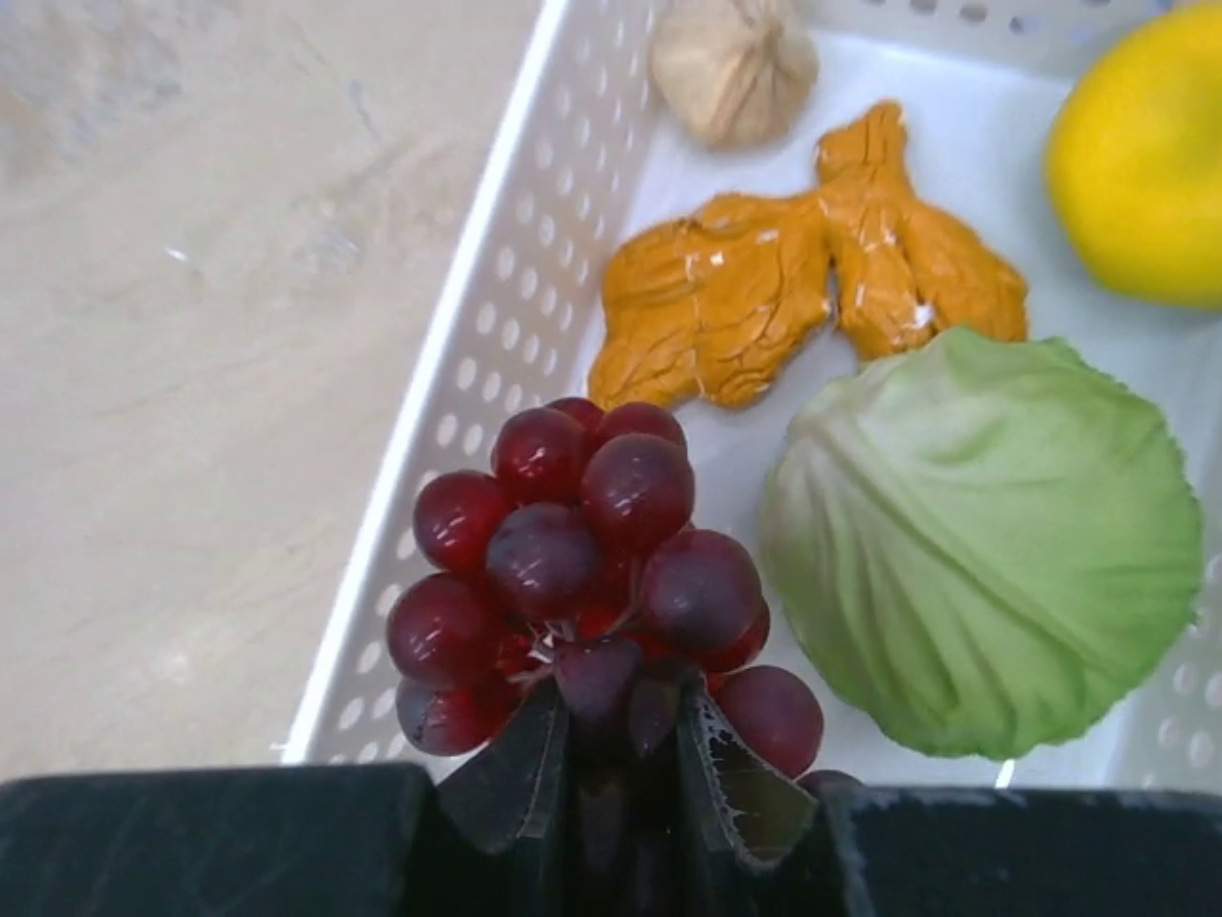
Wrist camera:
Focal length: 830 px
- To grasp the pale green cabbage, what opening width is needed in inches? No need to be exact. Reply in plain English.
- Width-wise, the pale green cabbage comes in at 4 inches.
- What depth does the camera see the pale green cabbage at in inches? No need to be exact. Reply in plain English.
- Measured from the camera, the pale green cabbage is 7 inches away.
